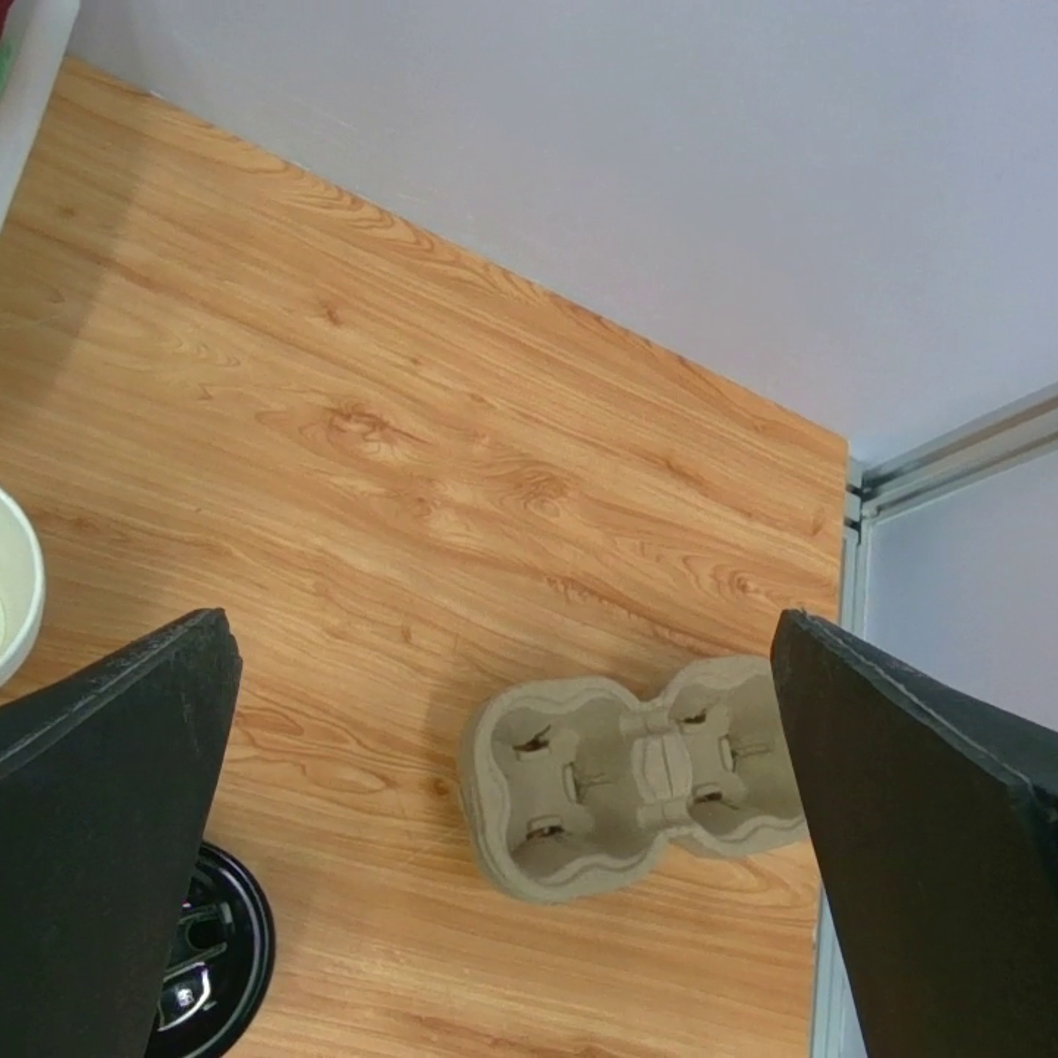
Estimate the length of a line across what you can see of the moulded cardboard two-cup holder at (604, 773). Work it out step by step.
Physical size ≈ 9.8 cm
Edges: (603, 677), (648, 872)
Size in pixels = sqrt((648 - 603)^2 + (872 - 677)^2) = 200 px
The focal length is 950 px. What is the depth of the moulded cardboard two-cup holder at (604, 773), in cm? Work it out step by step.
Depth = focal length * physical size / size in pixels = 950 * 9.8 / 200 = 46.5 cm
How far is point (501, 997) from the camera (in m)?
0.485
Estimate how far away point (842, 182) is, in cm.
51.1
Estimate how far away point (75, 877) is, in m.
0.095
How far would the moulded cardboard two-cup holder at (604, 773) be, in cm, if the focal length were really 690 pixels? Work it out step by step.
Depth = focal length * physical size / size in pixels = 690 * 9.8 / 200 = 33.8 cm
